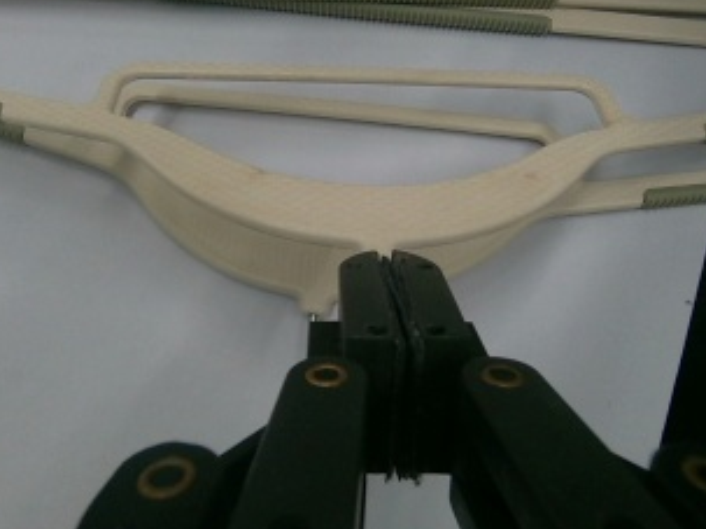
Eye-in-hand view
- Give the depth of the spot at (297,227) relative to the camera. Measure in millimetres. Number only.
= 105
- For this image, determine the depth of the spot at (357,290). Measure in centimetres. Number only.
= 9.0
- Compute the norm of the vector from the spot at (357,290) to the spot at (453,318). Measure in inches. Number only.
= 0.7
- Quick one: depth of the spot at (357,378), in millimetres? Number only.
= 70
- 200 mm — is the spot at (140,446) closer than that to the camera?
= yes
